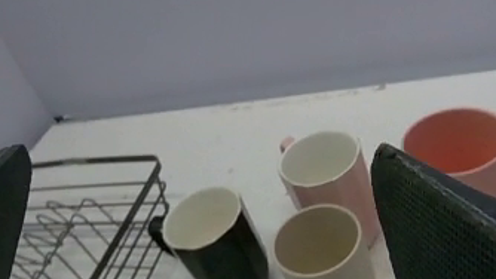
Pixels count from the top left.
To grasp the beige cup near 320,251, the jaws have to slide right.
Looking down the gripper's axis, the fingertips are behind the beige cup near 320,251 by 0.14 m.
